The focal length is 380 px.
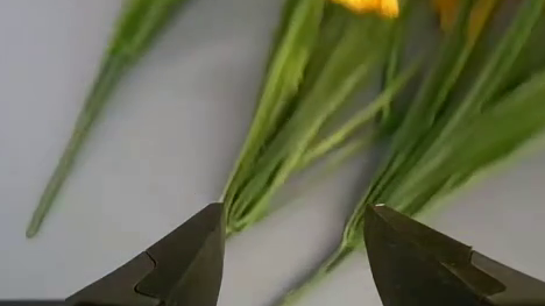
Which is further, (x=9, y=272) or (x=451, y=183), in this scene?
(x=9, y=272)

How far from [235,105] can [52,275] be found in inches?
6.55

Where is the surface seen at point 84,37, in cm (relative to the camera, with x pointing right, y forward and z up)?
(-9.3, 18.7, 5.7)

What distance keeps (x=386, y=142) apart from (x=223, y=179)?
0.079m

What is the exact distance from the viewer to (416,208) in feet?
0.538

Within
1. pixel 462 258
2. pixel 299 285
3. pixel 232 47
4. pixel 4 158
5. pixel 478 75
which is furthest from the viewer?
pixel 4 158

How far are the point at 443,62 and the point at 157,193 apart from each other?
148 millimetres

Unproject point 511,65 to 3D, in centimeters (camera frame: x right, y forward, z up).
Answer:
(8.7, 13.8, 3.2)

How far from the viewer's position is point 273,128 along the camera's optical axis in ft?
0.560

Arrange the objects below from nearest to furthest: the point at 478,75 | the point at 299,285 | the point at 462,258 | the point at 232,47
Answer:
the point at 462,258 < the point at 478,75 < the point at 232,47 < the point at 299,285

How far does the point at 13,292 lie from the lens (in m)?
0.248

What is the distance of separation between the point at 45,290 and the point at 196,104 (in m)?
0.167

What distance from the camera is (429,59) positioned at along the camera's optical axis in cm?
14.8

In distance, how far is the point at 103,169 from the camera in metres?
0.204

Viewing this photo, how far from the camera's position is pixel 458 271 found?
0.068 metres

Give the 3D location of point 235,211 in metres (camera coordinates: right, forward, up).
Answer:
(-0.018, 0.185, -0.028)

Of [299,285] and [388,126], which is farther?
[299,285]

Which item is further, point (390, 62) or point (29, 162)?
point (29, 162)

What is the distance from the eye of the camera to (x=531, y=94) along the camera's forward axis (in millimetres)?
140

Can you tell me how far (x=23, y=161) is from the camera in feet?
0.709

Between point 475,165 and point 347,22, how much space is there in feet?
0.253

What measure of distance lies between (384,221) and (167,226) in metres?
0.139

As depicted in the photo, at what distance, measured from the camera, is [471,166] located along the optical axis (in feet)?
0.503
